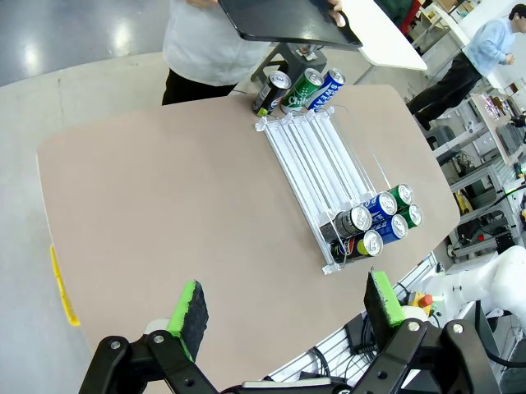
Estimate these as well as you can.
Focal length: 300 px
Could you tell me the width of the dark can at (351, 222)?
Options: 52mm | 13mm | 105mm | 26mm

52mm

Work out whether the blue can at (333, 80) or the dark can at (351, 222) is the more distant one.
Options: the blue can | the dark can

the blue can

